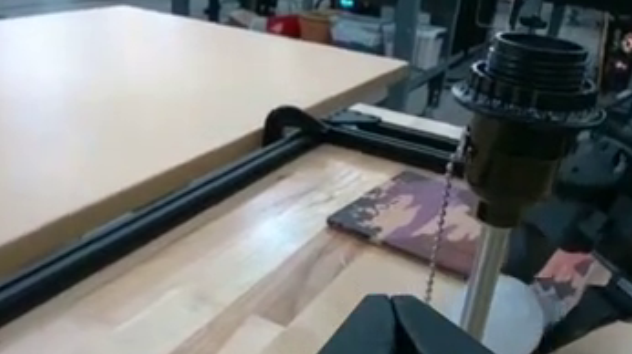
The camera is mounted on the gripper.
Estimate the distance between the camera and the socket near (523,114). About 0.193 m.
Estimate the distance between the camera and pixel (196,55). About 1.063 m.
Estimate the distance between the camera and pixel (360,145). About 0.712 m.
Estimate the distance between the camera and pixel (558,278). About 0.468 m.
